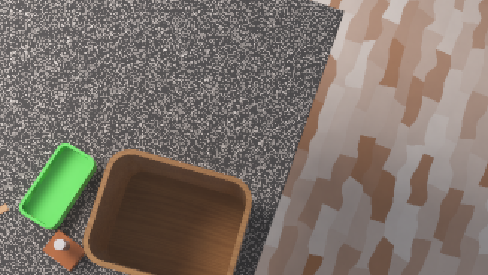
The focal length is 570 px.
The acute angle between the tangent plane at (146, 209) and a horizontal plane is 0°.
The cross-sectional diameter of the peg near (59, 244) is 2 cm.
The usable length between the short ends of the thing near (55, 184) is 14 cm.
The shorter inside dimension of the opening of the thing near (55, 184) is 7 cm.
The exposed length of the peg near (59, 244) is 3 cm.
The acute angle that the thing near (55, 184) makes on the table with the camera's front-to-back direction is 29°.
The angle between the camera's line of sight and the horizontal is 75°.
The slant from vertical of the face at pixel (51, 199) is 90°.
